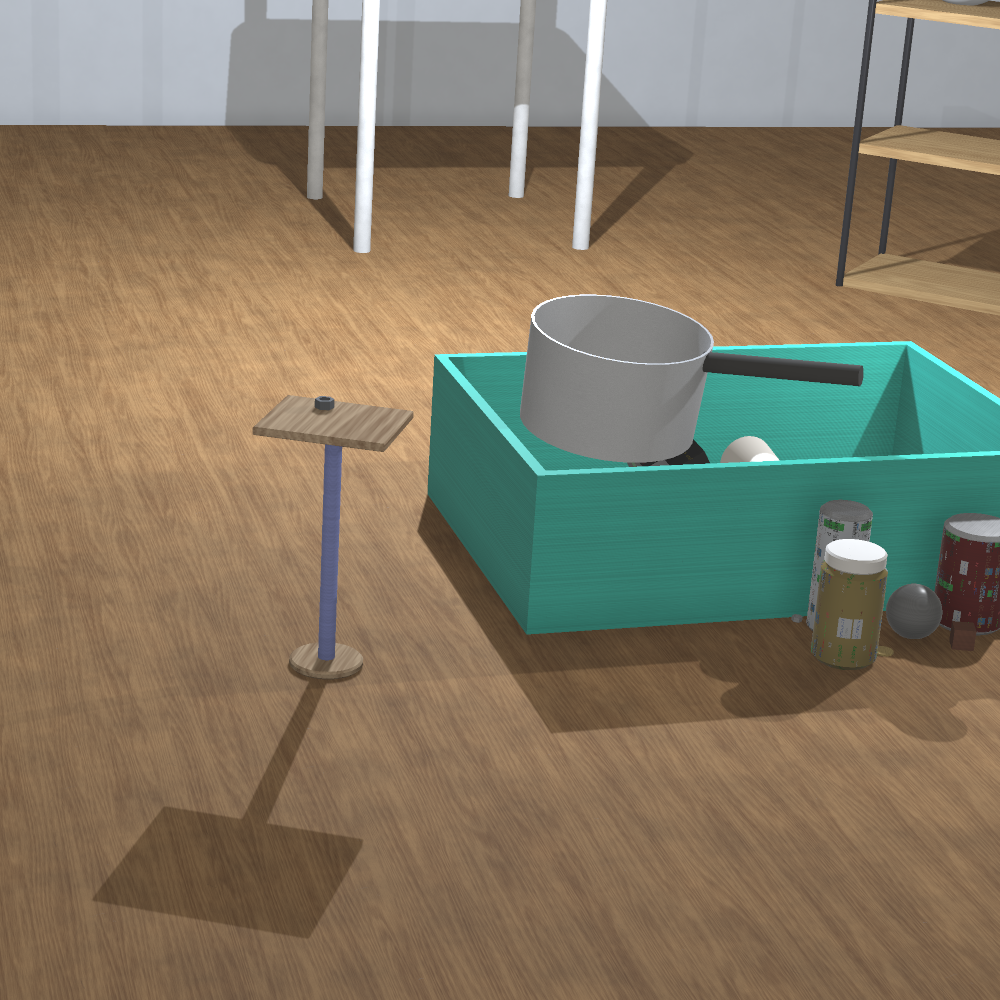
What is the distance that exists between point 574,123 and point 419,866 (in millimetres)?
3153

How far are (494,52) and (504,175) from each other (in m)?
0.509

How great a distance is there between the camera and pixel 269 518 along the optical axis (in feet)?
7.978

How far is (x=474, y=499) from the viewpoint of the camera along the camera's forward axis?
2.340 metres

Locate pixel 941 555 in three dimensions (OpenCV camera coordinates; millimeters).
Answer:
(456, 57, 2243)

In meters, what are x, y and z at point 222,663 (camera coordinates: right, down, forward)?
(-0.265, 0.156, 2.073)

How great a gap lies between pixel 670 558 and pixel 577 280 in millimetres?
1352

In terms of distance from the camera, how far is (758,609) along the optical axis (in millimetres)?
2244

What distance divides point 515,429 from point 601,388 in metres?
0.261

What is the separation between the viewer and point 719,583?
2220 mm

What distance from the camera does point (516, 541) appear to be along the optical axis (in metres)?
2.196

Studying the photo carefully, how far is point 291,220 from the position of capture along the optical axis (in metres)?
3.743

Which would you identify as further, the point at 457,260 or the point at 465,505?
the point at 457,260

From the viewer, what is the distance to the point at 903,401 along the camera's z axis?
264.3 centimetres

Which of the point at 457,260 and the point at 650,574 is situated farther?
the point at 457,260

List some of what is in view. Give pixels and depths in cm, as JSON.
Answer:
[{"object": "pot", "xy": [632, 393], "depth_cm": 228.0}, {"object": "jar", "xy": [849, 604], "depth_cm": 211.2}]

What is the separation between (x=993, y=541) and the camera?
2202 mm

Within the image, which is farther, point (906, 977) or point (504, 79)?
point (504, 79)
